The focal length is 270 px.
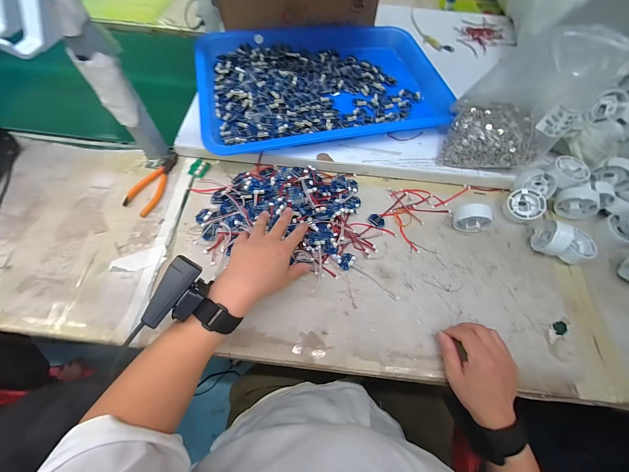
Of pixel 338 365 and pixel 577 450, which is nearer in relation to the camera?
pixel 338 365

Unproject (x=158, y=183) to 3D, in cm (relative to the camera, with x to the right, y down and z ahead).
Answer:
(-27.9, -9.4, 47.3)

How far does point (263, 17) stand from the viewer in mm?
577

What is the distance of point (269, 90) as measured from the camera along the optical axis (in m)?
0.52

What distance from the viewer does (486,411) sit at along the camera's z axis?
304 millimetres

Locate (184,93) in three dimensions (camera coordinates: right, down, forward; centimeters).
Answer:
(-29.1, -31.8, 59.2)

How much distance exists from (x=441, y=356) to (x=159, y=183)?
52.6 cm

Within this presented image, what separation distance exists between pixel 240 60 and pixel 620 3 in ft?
2.31

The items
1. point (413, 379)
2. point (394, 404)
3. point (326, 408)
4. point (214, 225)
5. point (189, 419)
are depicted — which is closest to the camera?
point (413, 379)

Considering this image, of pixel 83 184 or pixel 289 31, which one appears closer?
pixel 83 184

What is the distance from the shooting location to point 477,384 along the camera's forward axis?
1.010ft

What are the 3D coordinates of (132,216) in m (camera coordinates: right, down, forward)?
(-0.306, -0.032, 0.445)

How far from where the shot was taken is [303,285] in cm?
39.9

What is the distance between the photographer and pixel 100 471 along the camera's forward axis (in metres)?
0.19

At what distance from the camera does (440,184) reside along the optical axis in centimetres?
49.7

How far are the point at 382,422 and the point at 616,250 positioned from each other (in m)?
0.47

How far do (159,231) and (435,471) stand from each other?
0.47 metres

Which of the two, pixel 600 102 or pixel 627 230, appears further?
pixel 600 102

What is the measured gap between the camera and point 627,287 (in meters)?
0.40

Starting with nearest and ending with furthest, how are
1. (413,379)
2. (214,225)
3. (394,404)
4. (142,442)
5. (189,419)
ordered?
(142,442) → (413,379) → (214,225) → (394,404) → (189,419)

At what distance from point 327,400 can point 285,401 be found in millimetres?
68

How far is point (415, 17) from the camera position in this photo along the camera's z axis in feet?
2.50

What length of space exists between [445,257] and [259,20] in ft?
2.05
